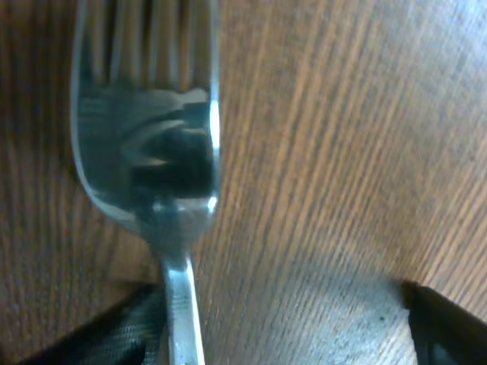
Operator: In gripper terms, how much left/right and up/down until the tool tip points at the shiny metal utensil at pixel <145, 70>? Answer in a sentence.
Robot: To line the gripper up with the shiny metal utensil, it should move 0.027 m left and 0.064 m up.
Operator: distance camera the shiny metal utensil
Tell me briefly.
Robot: The shiny metal utensil sits 0.064 m from the camera.
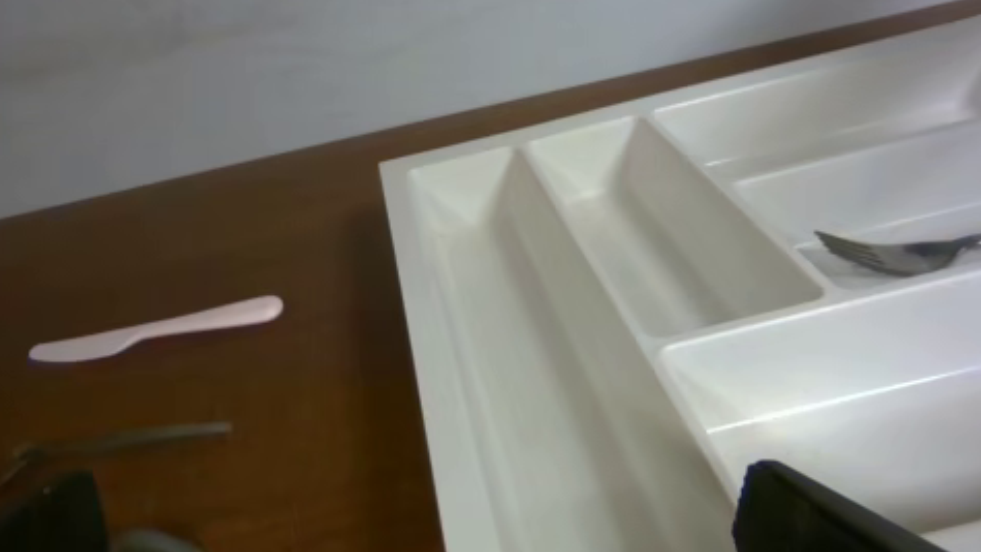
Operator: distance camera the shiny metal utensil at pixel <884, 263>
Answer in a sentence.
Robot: The shiny metal utensil at pixel <884, 263> sits 0.338 m from the camera.
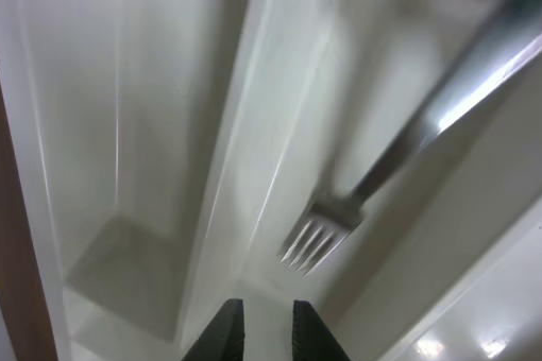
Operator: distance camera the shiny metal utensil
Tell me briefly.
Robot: The shiny metal utensil sits 0.115 m from the camera.
